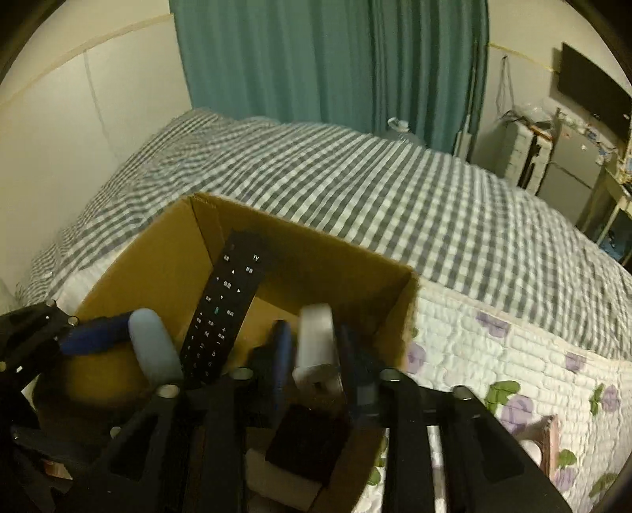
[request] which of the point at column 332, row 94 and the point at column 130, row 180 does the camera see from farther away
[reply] Probably the point at column 332, row 94.
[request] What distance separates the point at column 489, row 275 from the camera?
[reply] Somewhere near 21.3 cm.
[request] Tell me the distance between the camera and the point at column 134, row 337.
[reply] About 9.6 cm from the camera.
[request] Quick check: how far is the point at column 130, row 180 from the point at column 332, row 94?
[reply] roughly 136.5 cm
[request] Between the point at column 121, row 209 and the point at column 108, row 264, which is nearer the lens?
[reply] Should be the point at column 108, row 264.
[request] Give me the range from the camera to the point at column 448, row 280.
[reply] It's roughly 22.2 cm from the lens.
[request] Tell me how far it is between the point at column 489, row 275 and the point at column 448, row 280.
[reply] About 5.3 cm.
